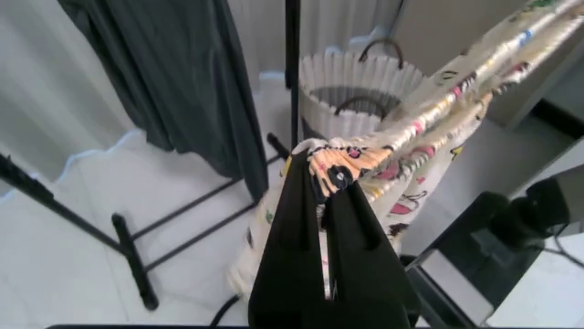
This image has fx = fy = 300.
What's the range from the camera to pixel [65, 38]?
~0.978 metres
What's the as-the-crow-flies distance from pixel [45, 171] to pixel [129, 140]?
~0.336 metres
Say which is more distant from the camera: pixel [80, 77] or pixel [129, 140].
pixel [129, 140]
